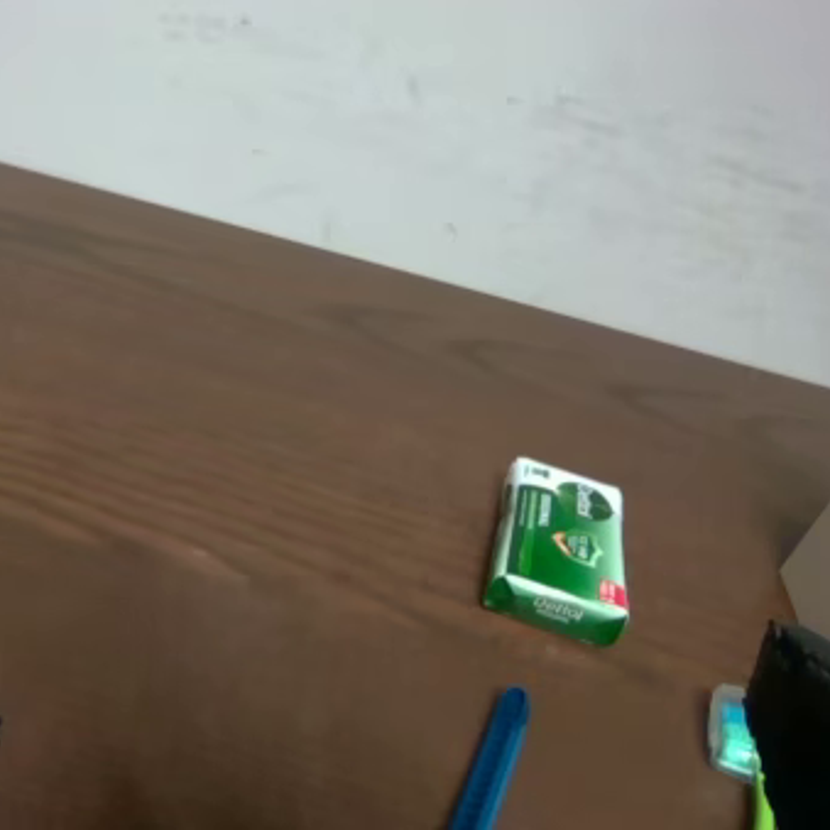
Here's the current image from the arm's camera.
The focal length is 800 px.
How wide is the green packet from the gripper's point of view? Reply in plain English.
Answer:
The green packet has a width of 56mm.
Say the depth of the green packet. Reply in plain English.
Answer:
The distance between the lens and the green packet is 329mm.
